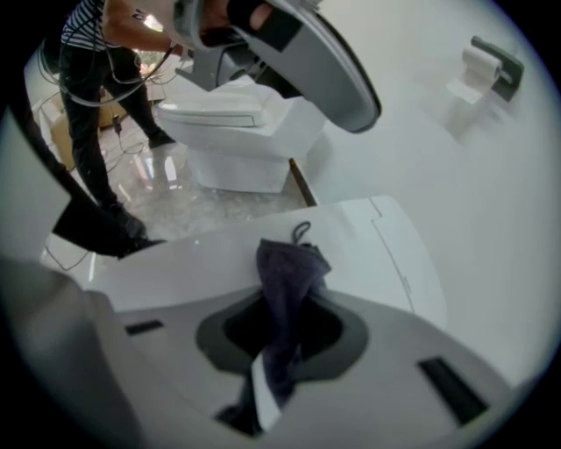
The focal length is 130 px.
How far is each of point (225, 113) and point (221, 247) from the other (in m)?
0.494

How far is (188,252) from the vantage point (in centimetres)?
10.6

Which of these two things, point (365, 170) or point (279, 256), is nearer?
point (279, 256)

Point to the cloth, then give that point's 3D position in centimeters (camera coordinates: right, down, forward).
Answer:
(286, 280), at (0.3, 4.2, 9.0)

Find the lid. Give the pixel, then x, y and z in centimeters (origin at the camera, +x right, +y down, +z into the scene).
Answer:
[376, 255], at (14.3, 5.2, 17.3)

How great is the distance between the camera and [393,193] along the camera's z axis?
0.416m

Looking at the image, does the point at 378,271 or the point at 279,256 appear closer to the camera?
the point at 279,256

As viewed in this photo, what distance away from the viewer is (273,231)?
144 millimetres

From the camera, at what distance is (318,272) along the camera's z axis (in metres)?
0.097

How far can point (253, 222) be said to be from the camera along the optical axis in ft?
0.464

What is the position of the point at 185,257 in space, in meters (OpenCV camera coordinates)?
(-0.088, 0.033, 0.103)

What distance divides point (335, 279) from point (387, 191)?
0.500 m

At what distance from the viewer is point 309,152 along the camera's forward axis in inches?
31.58

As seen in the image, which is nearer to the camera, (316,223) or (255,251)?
(255,251)

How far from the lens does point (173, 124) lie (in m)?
0.345

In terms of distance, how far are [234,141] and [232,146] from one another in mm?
28

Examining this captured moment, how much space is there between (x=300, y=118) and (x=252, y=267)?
0.543 meters

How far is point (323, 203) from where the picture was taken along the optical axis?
2.514ft

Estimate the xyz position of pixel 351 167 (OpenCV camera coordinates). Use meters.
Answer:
(0.333, -0.259, 0.563)
